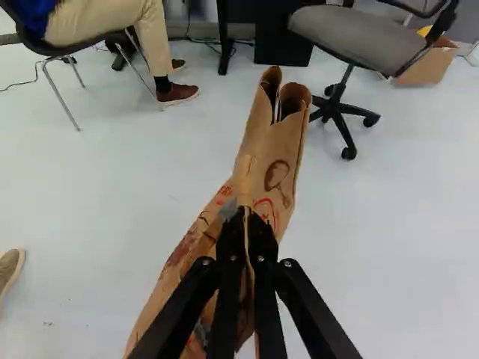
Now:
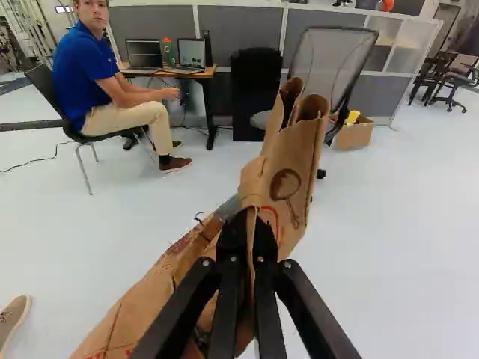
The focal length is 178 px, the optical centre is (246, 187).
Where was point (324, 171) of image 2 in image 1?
[377, 116]
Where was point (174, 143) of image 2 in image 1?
[175, 62]
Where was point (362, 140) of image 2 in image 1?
[435, 75]
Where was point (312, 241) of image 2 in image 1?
[349, 209]
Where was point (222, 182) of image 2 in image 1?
[238, 123]
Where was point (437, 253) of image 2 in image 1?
out of view
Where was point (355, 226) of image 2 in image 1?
[407, 194]
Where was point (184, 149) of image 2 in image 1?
[189, 73]
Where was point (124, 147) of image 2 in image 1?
[114, 67]
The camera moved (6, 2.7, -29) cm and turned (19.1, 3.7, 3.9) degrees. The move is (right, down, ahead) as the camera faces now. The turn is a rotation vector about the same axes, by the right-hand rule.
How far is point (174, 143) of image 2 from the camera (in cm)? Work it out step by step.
Match in image 1: (175, 62)
Lens distortion: small
Corrected for the turn = (175, 62) rotated by (-19.1, -3.7, -3.9) degrees = (167, 139)
Parallax in x = 167 − 174 = -7 px, too small to triangulate
Depth by eye ≈ 193.6 cm
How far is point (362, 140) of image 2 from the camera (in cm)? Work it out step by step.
Match in image 1: (435, 75)
Lens distortion: too large to triangulate
Depth by eye ≈ 197.7 cm
